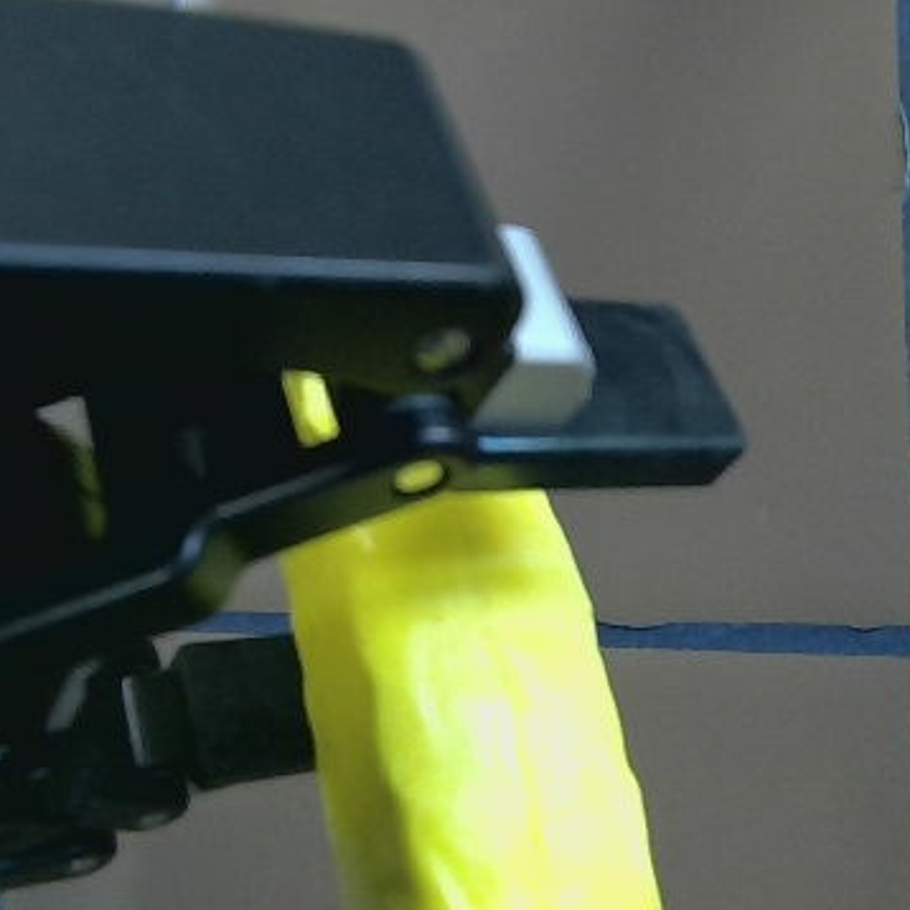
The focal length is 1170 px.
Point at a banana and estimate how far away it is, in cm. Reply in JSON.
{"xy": [484, 809], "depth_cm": 12.6}
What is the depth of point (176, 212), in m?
0.09
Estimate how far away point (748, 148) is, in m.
0.46
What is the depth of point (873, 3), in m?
0.45
